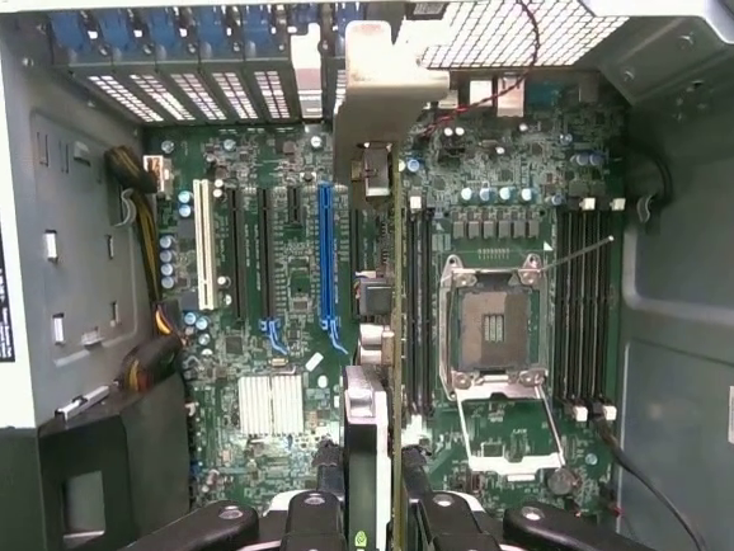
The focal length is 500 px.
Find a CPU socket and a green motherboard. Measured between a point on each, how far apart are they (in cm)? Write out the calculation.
CPU socket: at (494, 320), depth ≈ 35.3 cm
Green motherboard: at (499, 191), depth ≈ 33.8 cm
Difference in the image plane ≈ 8.8 cm
Depth difference = 35.3 - 33.8 = 1.5 cm
Distance = √(difference in the image plane² + depth difference²) = √(8.8² + 1.5²) = 8.9 cm
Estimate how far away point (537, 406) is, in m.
0.359
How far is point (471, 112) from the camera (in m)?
0.330
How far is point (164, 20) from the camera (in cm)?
21.2
